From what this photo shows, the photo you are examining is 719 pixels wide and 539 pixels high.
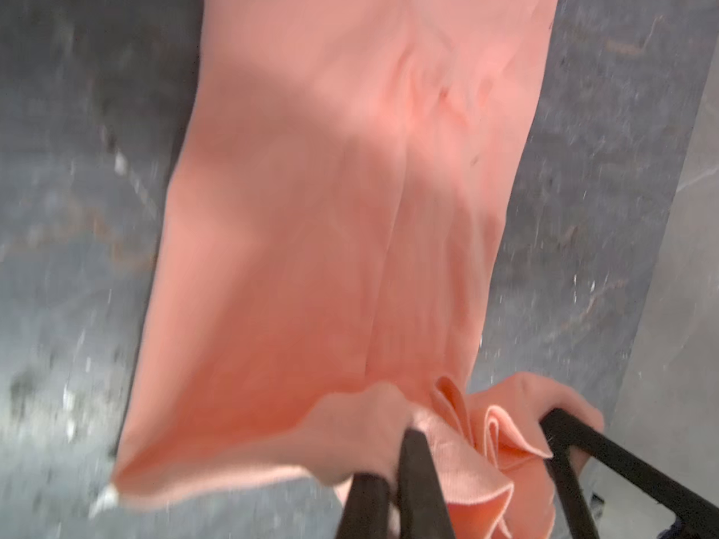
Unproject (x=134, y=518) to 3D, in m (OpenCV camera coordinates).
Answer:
(-0.105, 0.110, 0.202)

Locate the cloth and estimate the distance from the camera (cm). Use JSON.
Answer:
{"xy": [352, 182], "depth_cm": 20.9}

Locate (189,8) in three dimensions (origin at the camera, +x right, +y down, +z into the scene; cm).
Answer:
(-6.9, -10.0, 15.8)

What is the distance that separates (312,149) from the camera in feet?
0.63

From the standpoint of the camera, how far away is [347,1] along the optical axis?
18.3cm

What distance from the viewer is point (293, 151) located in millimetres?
188

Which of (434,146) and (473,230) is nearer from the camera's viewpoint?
(434,146)

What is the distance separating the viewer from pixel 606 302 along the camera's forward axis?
17.63 inches

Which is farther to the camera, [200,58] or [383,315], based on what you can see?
[383,315]

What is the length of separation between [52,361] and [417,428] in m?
0.15

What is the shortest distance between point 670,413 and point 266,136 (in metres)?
0.68

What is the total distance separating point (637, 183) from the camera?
423 mm

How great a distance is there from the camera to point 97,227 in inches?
6.40

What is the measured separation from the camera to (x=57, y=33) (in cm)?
14.1

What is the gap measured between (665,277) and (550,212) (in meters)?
0.38

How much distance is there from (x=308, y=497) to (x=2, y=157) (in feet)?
0.74

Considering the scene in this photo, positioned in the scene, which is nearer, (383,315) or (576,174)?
(383,315)

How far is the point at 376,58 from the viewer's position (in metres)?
0.20
